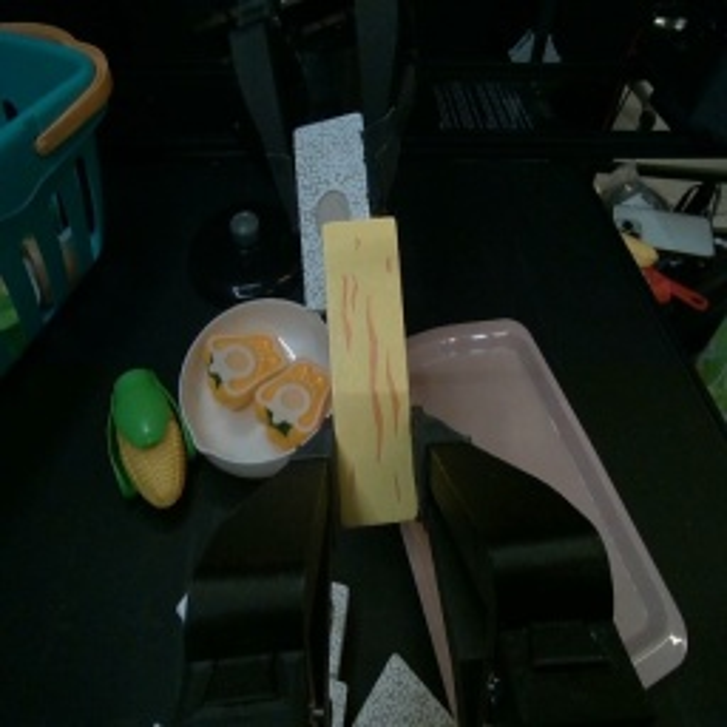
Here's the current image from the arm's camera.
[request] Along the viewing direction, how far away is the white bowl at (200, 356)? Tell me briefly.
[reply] The white bowl at (200, 356) sits 14in from the camera.
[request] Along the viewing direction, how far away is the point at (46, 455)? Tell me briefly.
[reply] The point at (46, 455) sits 13in from the camera.
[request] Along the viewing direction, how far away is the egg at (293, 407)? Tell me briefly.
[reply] The egg at (293, 407) sits 13in from the camera.
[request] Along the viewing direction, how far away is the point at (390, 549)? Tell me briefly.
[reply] The point at (390, 549) sits 12in from the camera.
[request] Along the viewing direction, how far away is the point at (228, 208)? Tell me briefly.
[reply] The point at (228, 208) sits 19in from the camera.
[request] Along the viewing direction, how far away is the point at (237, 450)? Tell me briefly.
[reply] The point at (237, 450) sits 13in from the camera.
